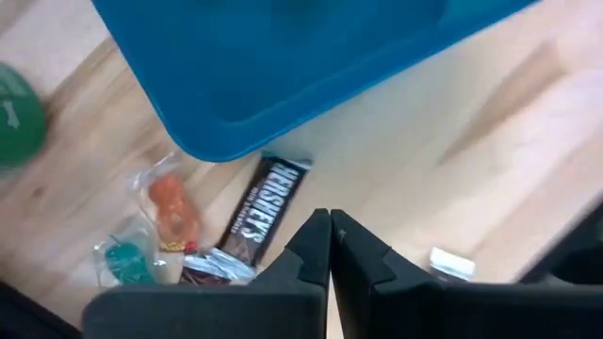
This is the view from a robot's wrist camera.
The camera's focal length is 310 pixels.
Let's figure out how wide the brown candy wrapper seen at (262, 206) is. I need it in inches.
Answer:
Approximately 1.1 in.
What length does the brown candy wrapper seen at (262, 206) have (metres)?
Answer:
Approximately 0.071 m.
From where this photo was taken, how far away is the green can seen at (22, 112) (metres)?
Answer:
Approximately 0.145 m.
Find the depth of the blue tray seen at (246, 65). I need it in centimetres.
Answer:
Approximately 17.6 cm.
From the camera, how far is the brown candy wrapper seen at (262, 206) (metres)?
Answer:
Approximately 0.194 m.
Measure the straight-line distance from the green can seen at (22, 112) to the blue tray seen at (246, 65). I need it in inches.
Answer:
Approximately 4.4 in.
